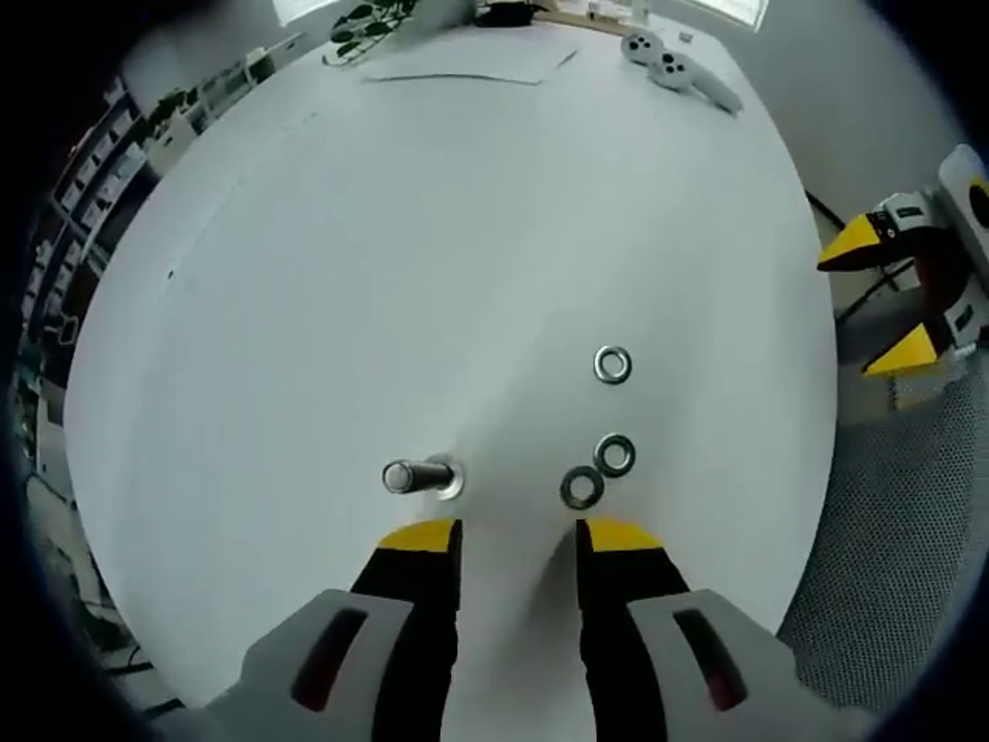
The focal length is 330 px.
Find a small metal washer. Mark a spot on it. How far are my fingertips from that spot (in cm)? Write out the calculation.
Where the fingertips would meet: pixel (505, 501), depth ≈ 12.4 cm
Small metal washer: pixel (581, 472), depth ≈ 13.7 cm
Ahead = object depth - fingertip depth = 13.7 - 12.4 = 1.3 cm
Right of the fingertips ≈ 3.4 cm
Down from the fingertips ≈ -0.8 cm
Straight-line distance = sqrt(ahead^2 + right^2 + down^2) = sqrt(1.3^2 + 3.4^2 + (-0.8)^2) = 3.7 cm
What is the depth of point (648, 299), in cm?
16.2
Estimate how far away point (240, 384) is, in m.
0.150
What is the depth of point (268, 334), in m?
0.159
